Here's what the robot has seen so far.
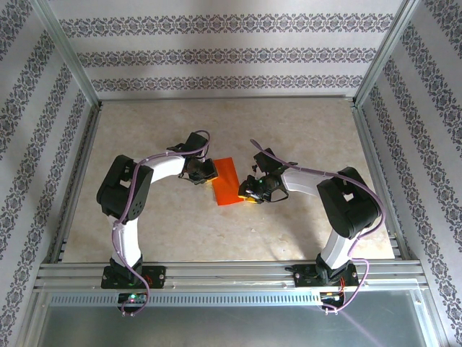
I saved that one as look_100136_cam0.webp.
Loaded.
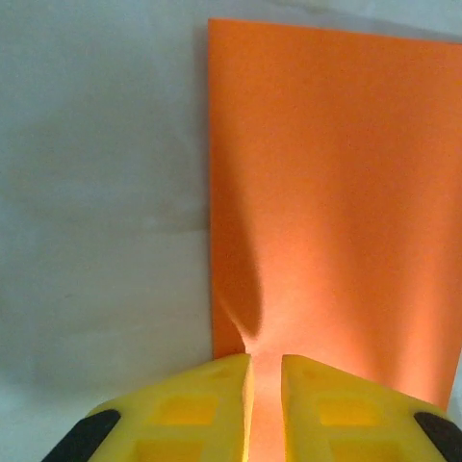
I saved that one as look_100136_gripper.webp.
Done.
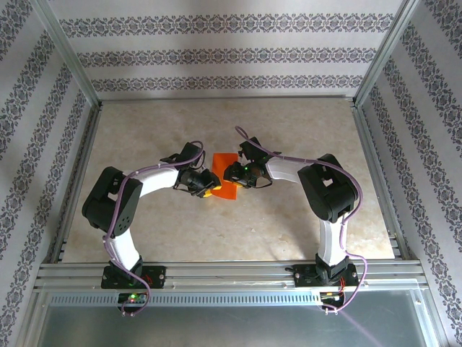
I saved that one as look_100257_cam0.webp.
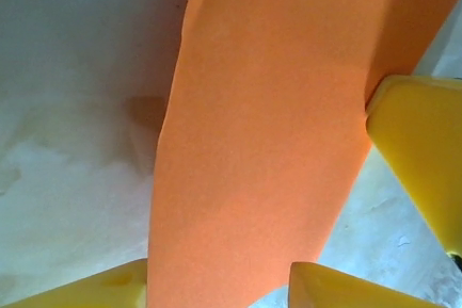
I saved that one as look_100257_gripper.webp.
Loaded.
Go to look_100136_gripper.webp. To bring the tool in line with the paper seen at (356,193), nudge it right.
